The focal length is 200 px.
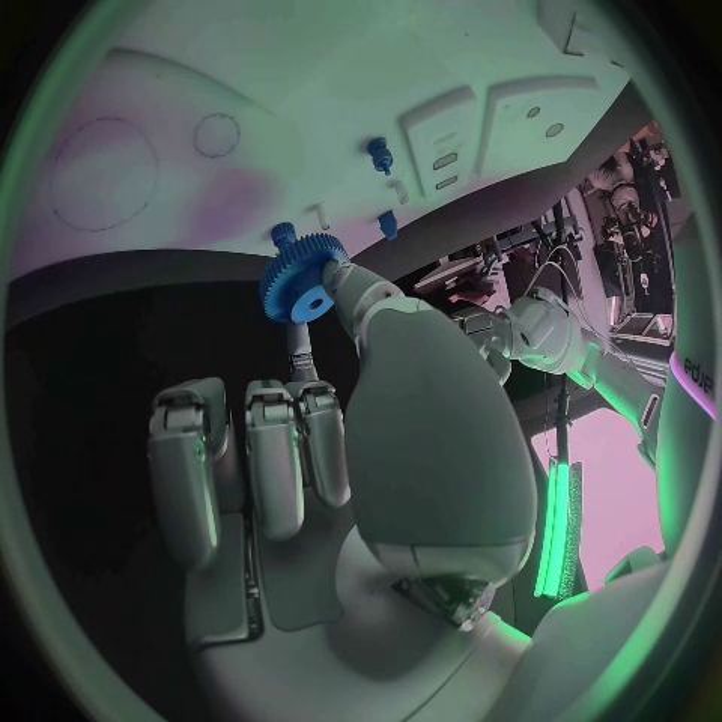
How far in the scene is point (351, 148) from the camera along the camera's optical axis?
10.8 centimetres

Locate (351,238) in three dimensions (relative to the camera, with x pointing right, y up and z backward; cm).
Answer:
(-0.6, 12.7, -24.3)

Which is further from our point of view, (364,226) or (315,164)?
(364,226)

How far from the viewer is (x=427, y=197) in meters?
0.188

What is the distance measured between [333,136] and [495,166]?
0.591ft

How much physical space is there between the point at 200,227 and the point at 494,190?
349mm

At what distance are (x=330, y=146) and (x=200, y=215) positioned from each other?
9.4 centimetres

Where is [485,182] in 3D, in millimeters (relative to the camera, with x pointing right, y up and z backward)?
(162, 180, -186)

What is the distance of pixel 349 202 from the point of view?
0.169m

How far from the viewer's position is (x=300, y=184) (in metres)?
0.123

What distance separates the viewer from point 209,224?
111 mm

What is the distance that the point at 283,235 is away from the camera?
15.7 centimetres

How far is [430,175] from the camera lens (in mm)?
149

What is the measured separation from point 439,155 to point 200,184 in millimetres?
173

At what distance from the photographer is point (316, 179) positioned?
4.96 inches

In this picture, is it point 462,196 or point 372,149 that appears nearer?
point 372,149

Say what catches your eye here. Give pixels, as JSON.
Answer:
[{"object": "gear", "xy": [301, 288]}]

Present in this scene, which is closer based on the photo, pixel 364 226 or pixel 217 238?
pixel 217 238
